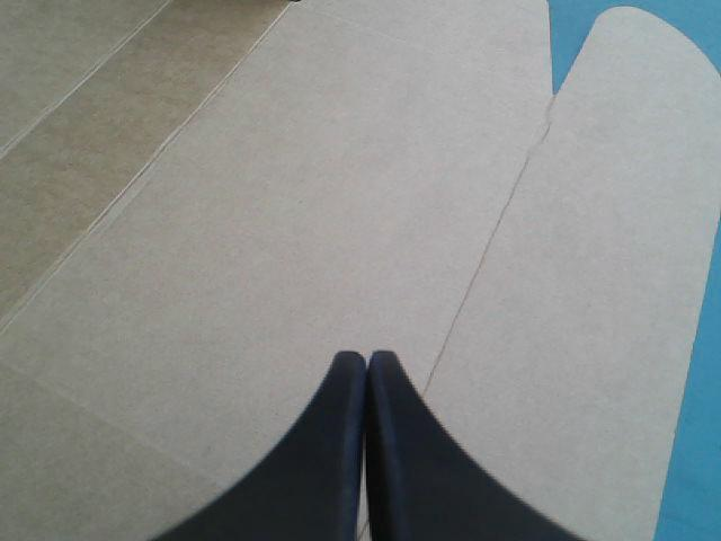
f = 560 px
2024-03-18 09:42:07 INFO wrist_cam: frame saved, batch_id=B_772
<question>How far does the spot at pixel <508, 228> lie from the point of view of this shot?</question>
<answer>Approximately 11.3 inches</answer>
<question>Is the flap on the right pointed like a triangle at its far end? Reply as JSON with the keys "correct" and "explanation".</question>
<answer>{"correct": false, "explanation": "The far end of the flap on the right is rounded, not pointed."}</answer>
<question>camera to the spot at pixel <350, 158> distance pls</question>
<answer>Approximately 12.4 inches</answer>
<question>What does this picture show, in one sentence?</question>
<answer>It shows a close view of a creased, pale tan cardboard-like piece against a blue background, with dark gripper fingers in front of it.</answer>
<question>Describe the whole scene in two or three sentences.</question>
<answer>A pale greyish-tan, cardboard-like sheet fills most of the view, with a crease separating a flap with a rounded end on the right. Bright blue shows beyond the flap, and darker tan strips run along the left side. Two dark gripper fingers reach in from the bottom.</answer>
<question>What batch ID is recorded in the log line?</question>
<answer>The batch ID is B_772.</answer>
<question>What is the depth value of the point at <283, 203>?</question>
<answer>Approximately 11.8 inches</answer>
